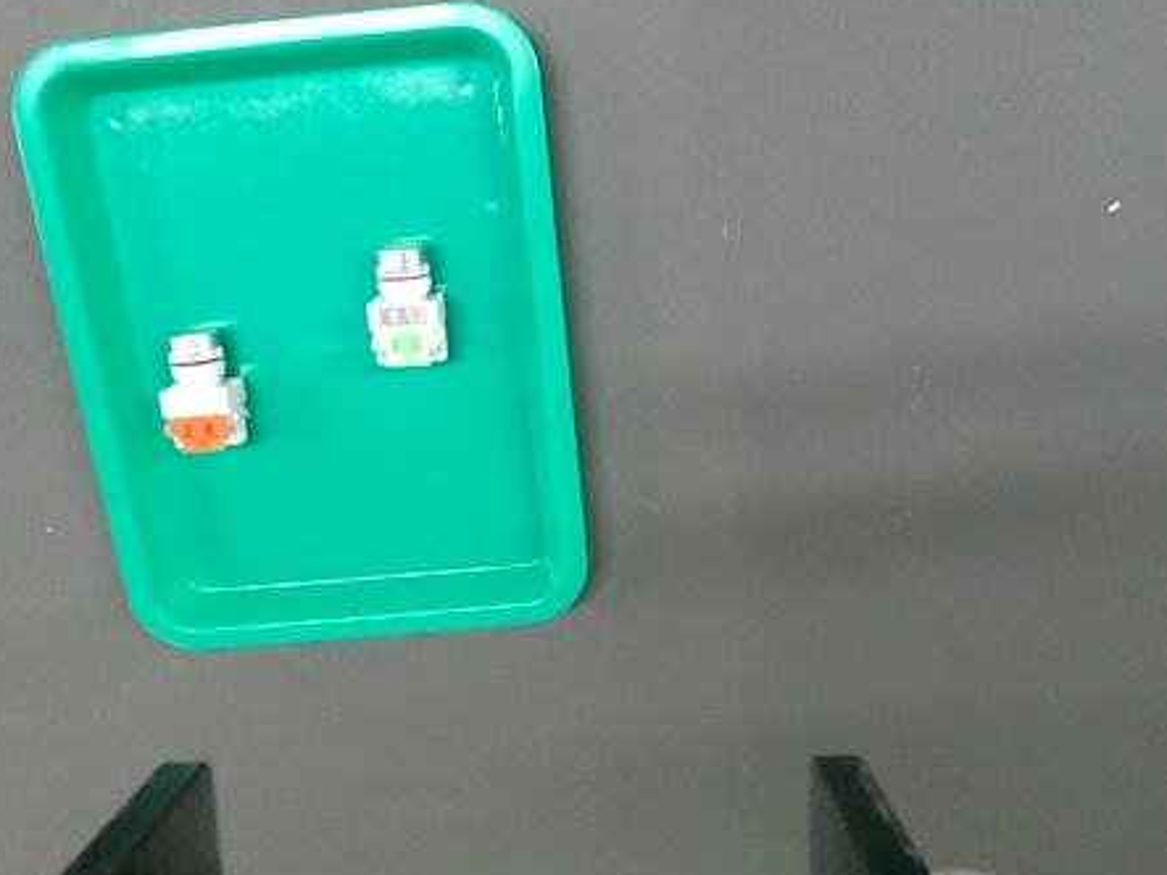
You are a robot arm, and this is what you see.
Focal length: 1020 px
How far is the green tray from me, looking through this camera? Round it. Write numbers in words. Fifty-four centimetres.
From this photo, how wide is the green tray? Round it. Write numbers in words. Twenty-six centimetres.
